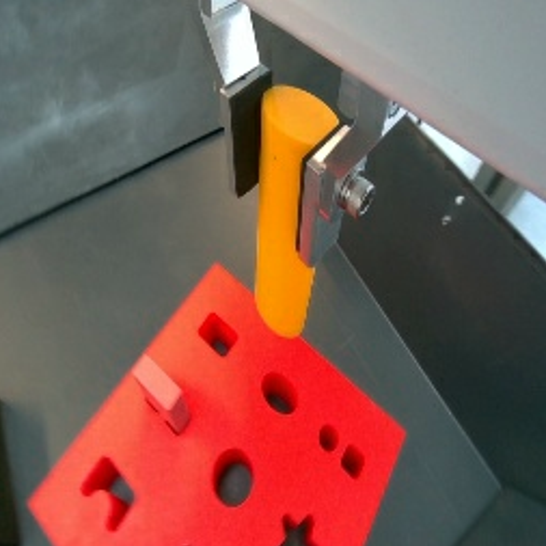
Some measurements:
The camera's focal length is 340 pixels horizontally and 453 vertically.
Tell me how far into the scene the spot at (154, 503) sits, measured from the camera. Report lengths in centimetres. Roughly 27.1 cm.
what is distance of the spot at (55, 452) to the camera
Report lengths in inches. Roughly 12.9 in.
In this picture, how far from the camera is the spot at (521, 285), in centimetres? Roughly 29.1 cm.
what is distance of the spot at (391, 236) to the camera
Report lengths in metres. Roughly 0.386 m.
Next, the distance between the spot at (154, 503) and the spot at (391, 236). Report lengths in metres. Roughly 0.312 m.
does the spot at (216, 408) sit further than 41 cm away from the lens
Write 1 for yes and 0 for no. 0
